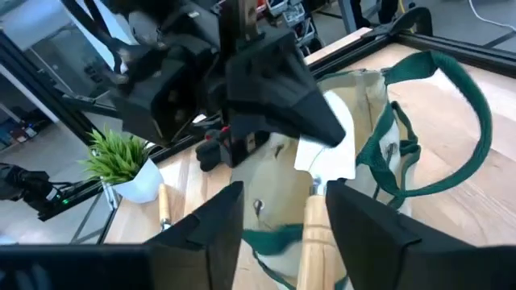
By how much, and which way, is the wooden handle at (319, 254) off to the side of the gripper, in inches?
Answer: Roughly 0.7 inches right.
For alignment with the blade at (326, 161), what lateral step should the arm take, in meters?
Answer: About 0.028 meters right, I think.
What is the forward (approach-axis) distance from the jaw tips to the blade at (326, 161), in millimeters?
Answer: Something like 42 millimeters.
